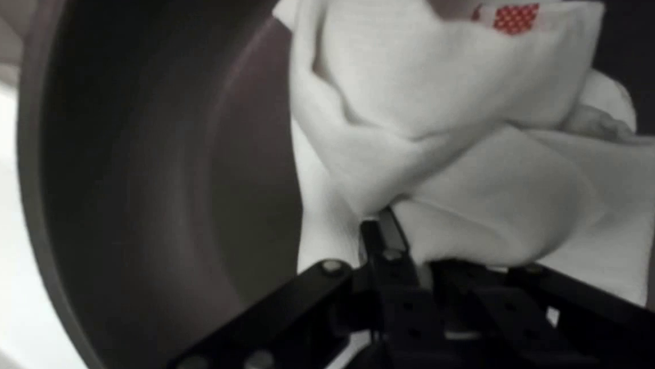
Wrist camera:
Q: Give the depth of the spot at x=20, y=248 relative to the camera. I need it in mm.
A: 225 millimetres
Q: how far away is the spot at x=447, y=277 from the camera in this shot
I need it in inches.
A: 4.8 inches
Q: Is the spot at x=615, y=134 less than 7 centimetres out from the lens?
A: no
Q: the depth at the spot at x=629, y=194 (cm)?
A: 13.9 centimetres
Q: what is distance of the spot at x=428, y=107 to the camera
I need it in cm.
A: 12.8 centimetres
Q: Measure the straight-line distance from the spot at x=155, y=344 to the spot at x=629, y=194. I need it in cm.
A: 19.0 centimetres
